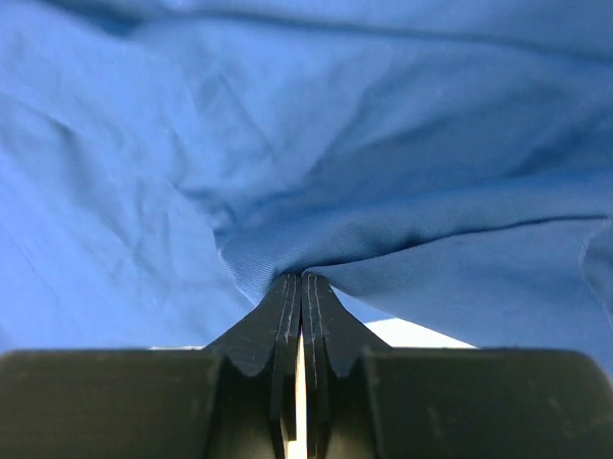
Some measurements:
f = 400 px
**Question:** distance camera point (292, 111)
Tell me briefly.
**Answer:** From the viewpoint of this photo, point (292, 111) is 235 mm away.

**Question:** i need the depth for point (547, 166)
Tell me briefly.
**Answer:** The z-distance from the camera to point (547, 166) is 206 mm.

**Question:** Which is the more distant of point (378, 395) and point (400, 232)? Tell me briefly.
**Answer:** Of the pair point (378, 395) and point (400, 232), the one farther out is point (400, 232).

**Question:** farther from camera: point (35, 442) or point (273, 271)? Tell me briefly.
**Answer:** Of point (35, 442) and point (273, 271), the one sitting further away is point (273, 271).

